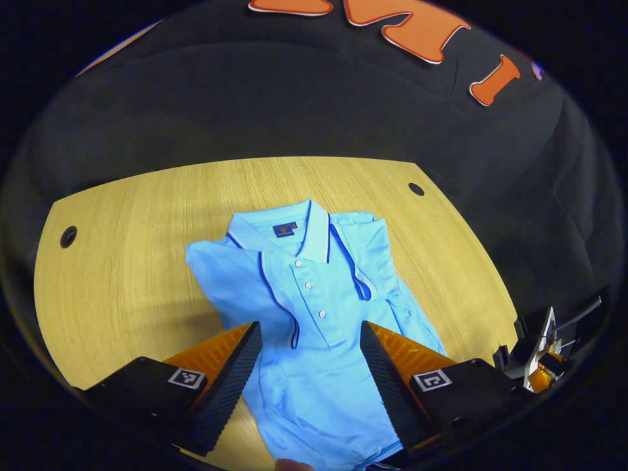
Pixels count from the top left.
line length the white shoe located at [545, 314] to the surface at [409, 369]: white shoe not found
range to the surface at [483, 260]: 440mm
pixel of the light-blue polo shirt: [313, 307]
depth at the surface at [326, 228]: 355mm
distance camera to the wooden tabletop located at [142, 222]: 272mm
